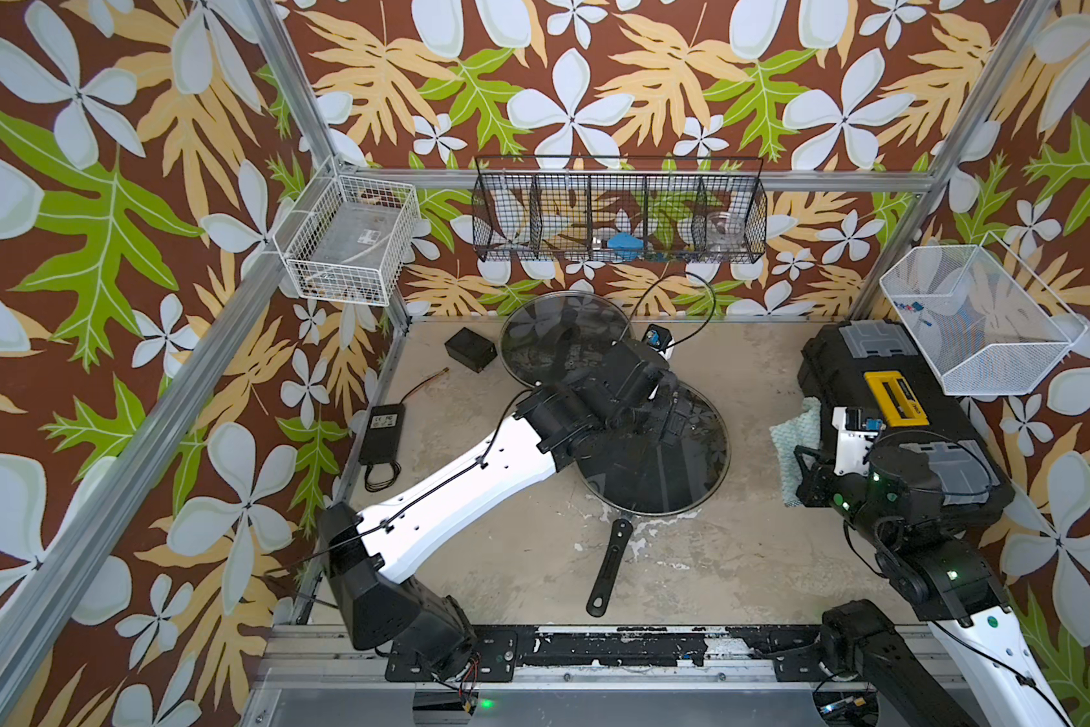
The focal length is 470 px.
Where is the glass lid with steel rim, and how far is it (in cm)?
(630, 467), 77.7 cm
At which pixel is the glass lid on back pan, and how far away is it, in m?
(554, 341), 0.954 m
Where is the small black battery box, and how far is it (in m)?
(469, 348), 1.131 m
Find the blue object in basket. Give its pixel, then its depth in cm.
(624, 244), 95.9 cm
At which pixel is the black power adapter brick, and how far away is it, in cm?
(381, 442), 98.5 cm
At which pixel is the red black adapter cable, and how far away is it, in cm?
(371, 488), 92.7 cm
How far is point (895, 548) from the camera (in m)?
0.520
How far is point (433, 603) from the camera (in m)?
0.567
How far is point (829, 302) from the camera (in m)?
1.237
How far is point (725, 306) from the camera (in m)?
1.252
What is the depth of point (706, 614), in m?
0.802
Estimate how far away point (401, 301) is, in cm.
122.0
